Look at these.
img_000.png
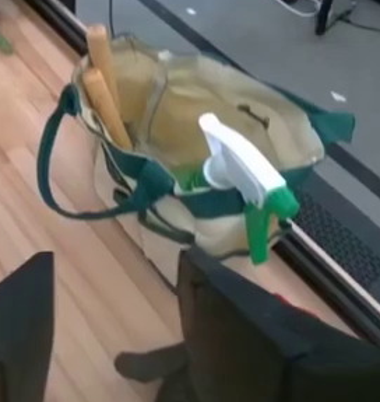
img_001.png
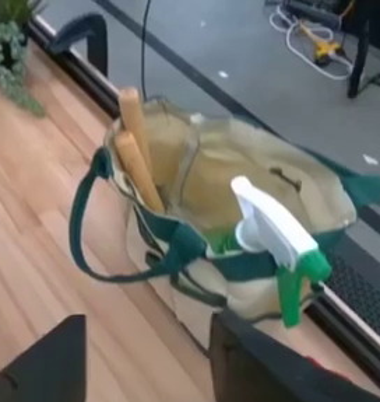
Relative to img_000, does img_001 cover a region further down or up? Up
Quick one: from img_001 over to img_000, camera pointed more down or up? Down
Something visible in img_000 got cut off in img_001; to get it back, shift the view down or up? Down
